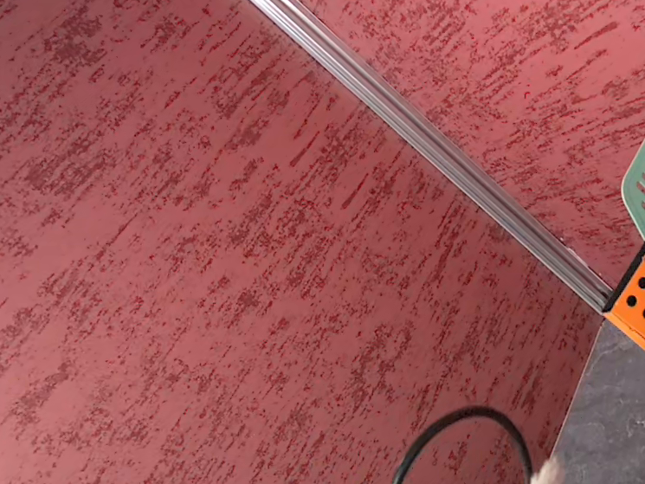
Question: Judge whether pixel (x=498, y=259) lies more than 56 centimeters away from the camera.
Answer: Yes

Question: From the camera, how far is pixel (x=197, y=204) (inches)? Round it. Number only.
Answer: 31

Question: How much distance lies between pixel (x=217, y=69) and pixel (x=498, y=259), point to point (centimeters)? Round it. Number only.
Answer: 48

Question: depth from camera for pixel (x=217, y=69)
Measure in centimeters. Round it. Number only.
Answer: 83

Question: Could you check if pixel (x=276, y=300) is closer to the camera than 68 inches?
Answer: Yes

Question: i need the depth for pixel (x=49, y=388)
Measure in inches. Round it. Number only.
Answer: 29

